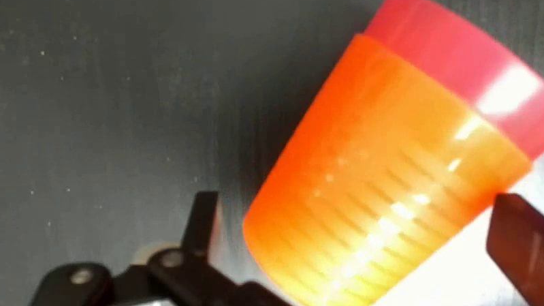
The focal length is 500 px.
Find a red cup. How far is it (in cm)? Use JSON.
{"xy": [470, 66], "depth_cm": 13.4}
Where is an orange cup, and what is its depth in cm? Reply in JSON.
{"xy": [378, 185], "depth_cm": 14.4}
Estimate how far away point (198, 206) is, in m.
0.143
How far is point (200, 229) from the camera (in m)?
0.132
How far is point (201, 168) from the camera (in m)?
0.220
